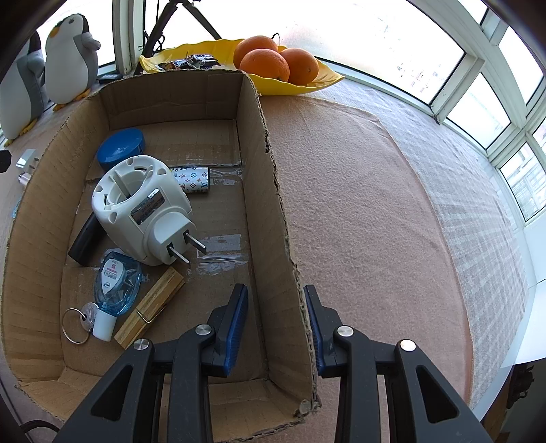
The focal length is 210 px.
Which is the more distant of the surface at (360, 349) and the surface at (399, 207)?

surface at (399, 207)

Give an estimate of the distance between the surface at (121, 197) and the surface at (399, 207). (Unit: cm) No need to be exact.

26

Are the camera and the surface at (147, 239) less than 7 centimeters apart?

no

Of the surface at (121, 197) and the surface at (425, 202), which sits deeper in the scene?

surface at (425, 202)

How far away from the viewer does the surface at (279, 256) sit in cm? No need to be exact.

9

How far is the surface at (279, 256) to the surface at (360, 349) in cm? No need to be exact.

5

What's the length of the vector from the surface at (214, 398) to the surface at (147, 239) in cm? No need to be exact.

10

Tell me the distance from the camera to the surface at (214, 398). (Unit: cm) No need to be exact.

9

